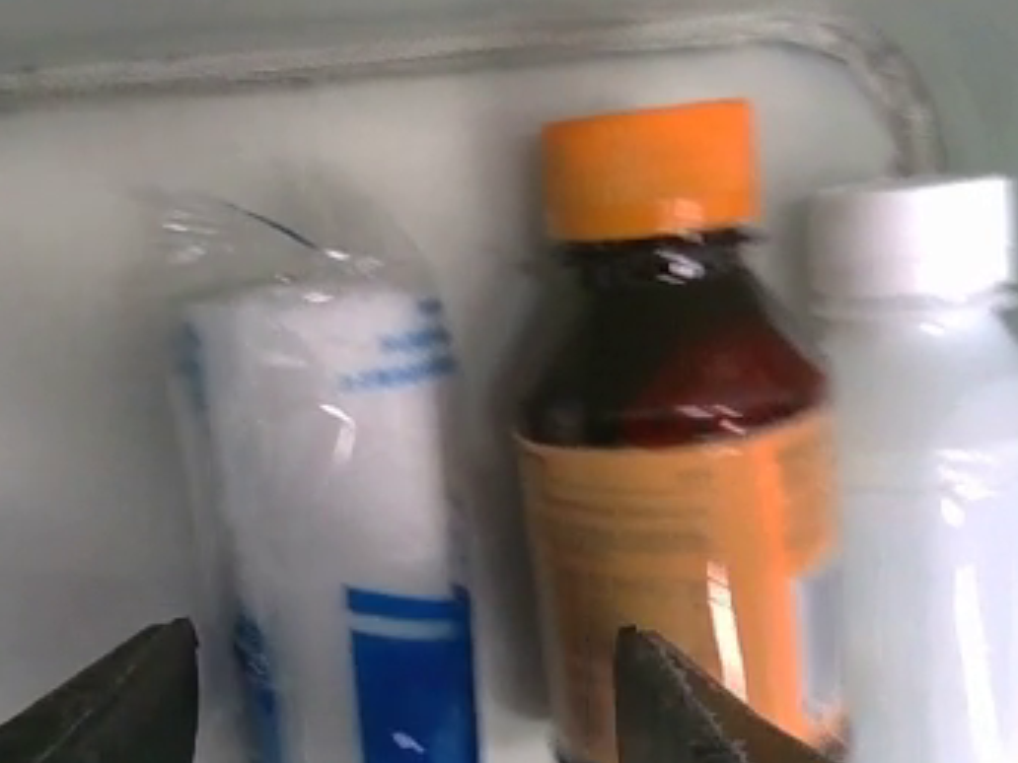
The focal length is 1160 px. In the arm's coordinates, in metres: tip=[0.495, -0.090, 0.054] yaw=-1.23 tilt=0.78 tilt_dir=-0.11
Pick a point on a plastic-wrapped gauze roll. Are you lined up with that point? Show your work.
Plastic-wrapped gauze roll: pixel (344, 601)
Where the gripper would land if it went straight down: (402, 652)
Error right in the image ~ -0.008 m
Error up in the image ~ 0.008 m
Image right, in the arm's axes = (cos(yaw), sin(yaw)) = (cos(-1.23), sin(-1.23)) = (0.334, -0.942)
Image up, in the arm's axes = (-sin(yaw), cos(yaw)) = (0.942, 0.334)
Move = error right * image right + error up * image up = -0.008 * (0.334, -0.942) + 0.008 * (0.942, 0.334) = (0.005, 0.010) m
New position = tip + move = (0.495, -0.090) + (0.005, 0.010) = (0.500, -0.080) m
Distance to move = sqrt(0.005**2 + 0.010**2) = 0.011 m
Lined up (within 0.02 m)? 0.011 < 0.02, so yes
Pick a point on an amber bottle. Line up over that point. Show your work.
Amber bottle: pixel (670, 513)
Where the gripper would land if it went straight down: (402, 652)
Error right in the image ~ 0.029 m
Error up in the image ~ 0.019 m
Image right, in the arm's axes = (cos(yaw), sin(yaw)) = (cos(-1.23), sin(-1.23)) = (0.334, -0.942)
Image up, in the arm's axes = (-sin(yaw), cos(yaw)) = (0.942, 0.334)
Move = error right * image right + error up * image up = 0.029 * (0.334, -0.942) + 0.019 * (0.942, 0.334) = (0.028, -0.021) m
New position = tip + move = (0.495, -0.090) + (0.028, -0.021) = (0.523, -0.111) m
Distance to move = sqrt(0.028**2 + (-0.021)**2) = 0.035 m
Lined up before moving (within 0.02 m)? 0.035 >= 0.02, so no
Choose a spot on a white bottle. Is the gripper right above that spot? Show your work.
White bottle: pixel (936, 542)
Where the gripper would land if it went straight down: (402, 652)
Error right in the image ~ 0.078 m
Error up in the image ~ 0.011 m
Image right, in the arm's axes = (cos(yaw), sin(yaw)) = (cos(-1.23), sin(-1.23)) = (0.334, -0.942)
Image up, in the arm's axes = (-sin(yaw), cos(yaw)) = (0.942, 0.334)
Move = error right * image right + error up * image up = 0.078 * (0.334, -0.942) + 0.011 * (0.942, 0.334) = (0.036, -0.070) m
New position = tip + move = (0.495, -0.090) + (0.036, -0.070) = (0.531, -0.160) m
Distance to move = sqrt(0.036**2 + (-0.070)**2) = 0.079 m
Lined up (within 0.02 m)? 0.079 >= 0.02, so no
